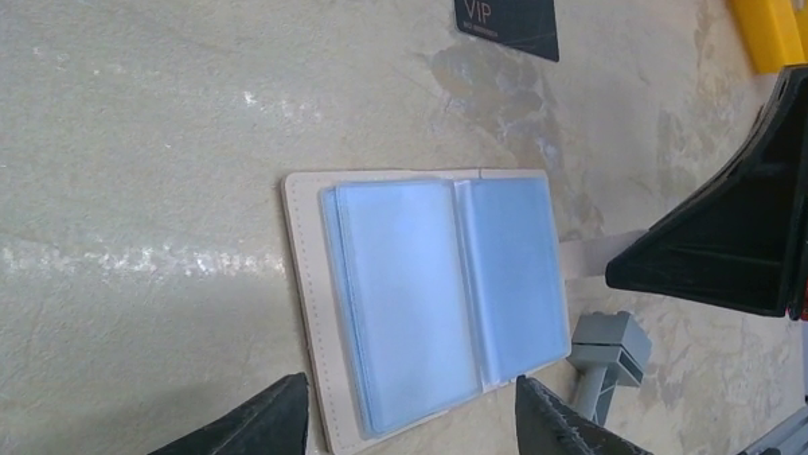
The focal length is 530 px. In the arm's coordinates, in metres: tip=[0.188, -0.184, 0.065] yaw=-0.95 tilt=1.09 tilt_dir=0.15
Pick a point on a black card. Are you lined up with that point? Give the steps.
Black card: pixel (500, 7)
Going straight down, the gripper lands at: (317, 376)
Error right in the image ≈ 0.101 m
Error up in the image ≈ 0.184 m
Image right, in the arm's axes = (cos(yaw), sin(yaw)) = (cos(-0.95), sin(-0.95)) = (0.582, -0.813)
Image up, in the arm's axes = (-sin(yaw), cos(yaw)) = (0.813, 0.582)
Move = error right × image right + error up × image up = 0.101 × (0.582, -0.813) + 0.184 × (0.813, 0.582) = (0.208, 0.025) m
Goal = tip + move = (0.188, -0.184) + (0.208, 0.025) = (0.396, -0.159) m
Length of the move = √(0.208² + 0.025²) = 0.209 m
Lined up (within 0.02 m)? 0.209 ≥ 0.02, so no
